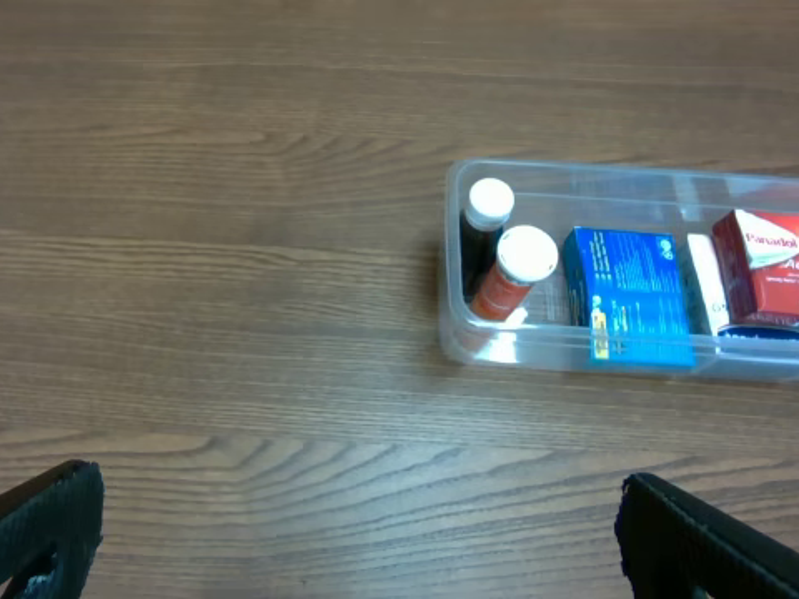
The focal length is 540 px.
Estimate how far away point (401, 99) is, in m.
0.532
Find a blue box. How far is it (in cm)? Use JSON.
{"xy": [620, 263], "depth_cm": 42.5}
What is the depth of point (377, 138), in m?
0.510
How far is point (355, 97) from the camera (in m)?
0.529
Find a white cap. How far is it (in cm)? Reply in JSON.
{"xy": [491, 198], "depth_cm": 34.9}
